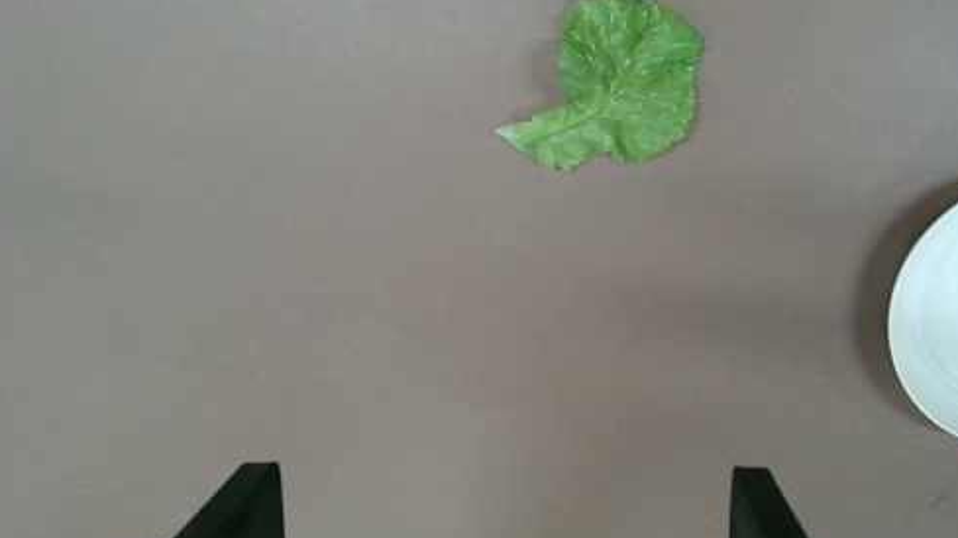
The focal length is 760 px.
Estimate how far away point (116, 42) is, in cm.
61.0
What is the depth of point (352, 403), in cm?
66.2
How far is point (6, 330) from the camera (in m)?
0.664
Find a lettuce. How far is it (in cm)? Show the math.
Pixel: (629, 52)
Endpoints: (568, 168), (667, 10)
Size in pixels = sqrt((667 - 568)^2 + (168 - 10)^2) = 186 px
True size ≈ 14.3 cm
Distance = focal length * true size / size in pixels = 760 * 14.3 / 186 = 58.4 cm
